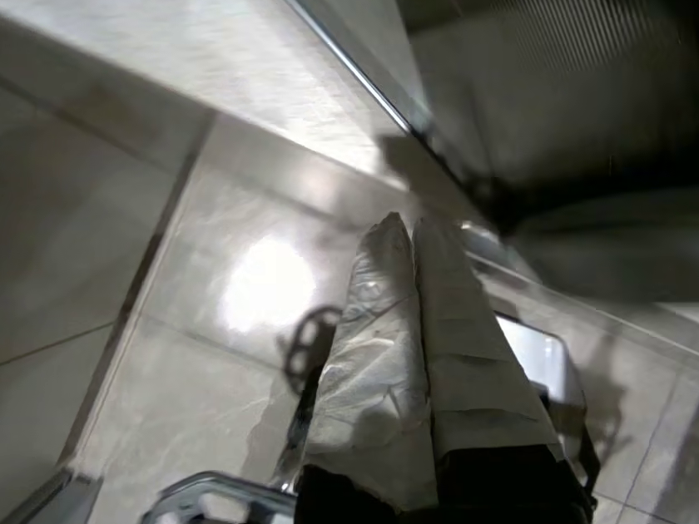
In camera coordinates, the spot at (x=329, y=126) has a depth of 36.0 centimeters.
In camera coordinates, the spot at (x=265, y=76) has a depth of 35.7 centimeters.
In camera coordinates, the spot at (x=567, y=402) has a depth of 95.9 centimeters.
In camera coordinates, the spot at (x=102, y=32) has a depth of 35.3 centimeters.
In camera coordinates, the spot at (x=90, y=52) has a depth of 35.3 centimeters.
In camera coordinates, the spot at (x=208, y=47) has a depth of 35.6 centimeters.
